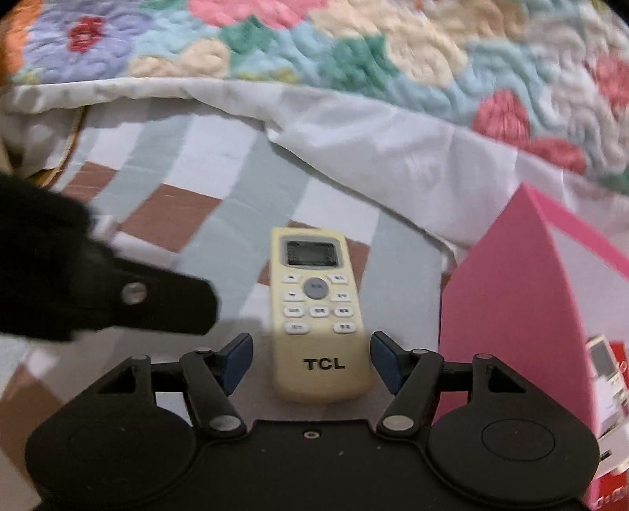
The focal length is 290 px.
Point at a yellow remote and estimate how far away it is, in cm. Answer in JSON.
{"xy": [322, 363], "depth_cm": 15.4}
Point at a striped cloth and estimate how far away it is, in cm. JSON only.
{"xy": [193, 181], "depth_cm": 25.1}
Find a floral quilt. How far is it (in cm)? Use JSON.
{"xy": [413, 54], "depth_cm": 16.4}
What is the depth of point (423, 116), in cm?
18.9
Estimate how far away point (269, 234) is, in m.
0.23
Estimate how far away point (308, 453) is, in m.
0.05
